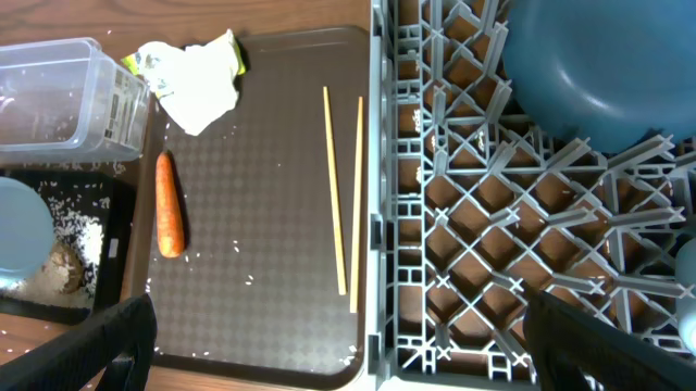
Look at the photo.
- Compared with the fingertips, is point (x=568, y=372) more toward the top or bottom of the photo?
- bottom
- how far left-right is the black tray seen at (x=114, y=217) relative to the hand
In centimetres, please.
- left: 28.6 centimetres
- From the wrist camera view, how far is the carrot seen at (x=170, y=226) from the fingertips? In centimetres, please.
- 38.4 centimetres
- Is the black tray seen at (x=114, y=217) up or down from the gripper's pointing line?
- down
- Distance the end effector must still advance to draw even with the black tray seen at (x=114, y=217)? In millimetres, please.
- 308 millimetres
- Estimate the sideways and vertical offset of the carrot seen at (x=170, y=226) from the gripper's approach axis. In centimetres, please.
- left: 20.9 centimetres and down: 13.8 centimetres
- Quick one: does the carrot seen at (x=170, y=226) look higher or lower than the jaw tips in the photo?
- higher
